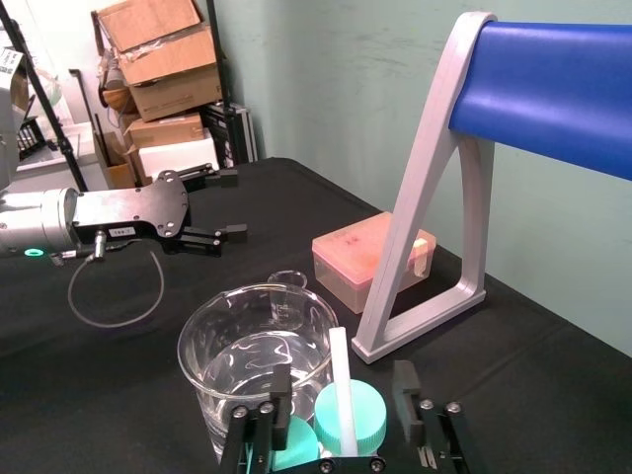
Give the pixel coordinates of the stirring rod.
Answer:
(338, 346)

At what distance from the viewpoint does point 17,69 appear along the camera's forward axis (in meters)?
0.242

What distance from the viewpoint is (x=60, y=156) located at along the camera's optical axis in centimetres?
107.8

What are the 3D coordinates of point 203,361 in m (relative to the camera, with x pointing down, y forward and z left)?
(0.076, 0.249, 0.074)

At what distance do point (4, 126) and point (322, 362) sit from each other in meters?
0.252

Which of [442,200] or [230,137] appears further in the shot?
[230,137]

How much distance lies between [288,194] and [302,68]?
70.1 centimetres

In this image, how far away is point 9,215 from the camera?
0.320 metres

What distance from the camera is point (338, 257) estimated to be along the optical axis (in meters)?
0.411

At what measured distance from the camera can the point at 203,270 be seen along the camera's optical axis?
0.487 m

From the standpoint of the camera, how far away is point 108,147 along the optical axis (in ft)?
7.506

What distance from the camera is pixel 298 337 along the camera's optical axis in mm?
281

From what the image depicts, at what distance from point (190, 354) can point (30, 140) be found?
121.6 cm

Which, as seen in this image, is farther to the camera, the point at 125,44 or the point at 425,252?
the point at 125,44

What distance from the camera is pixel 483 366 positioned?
1.138 ft

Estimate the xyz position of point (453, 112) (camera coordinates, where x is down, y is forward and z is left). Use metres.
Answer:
(-0.090, 0.266, -0.092)

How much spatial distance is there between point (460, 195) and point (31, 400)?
2.483 ft

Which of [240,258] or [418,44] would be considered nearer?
[240,258]
